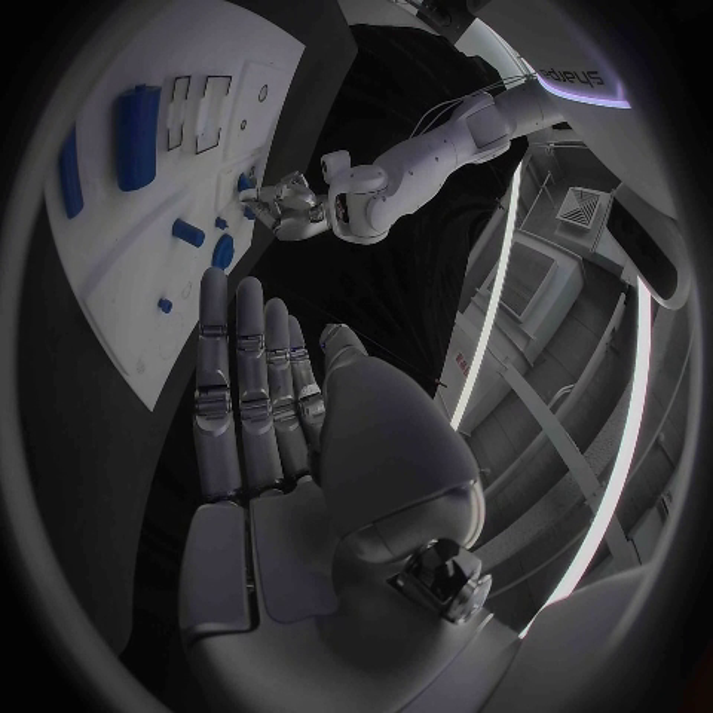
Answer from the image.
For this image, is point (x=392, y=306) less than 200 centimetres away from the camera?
Yes

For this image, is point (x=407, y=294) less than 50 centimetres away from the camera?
No

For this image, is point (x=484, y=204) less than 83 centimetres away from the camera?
No

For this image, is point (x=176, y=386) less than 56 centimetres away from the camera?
Yes

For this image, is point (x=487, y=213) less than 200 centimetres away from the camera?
Yes

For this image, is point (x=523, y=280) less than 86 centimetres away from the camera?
No

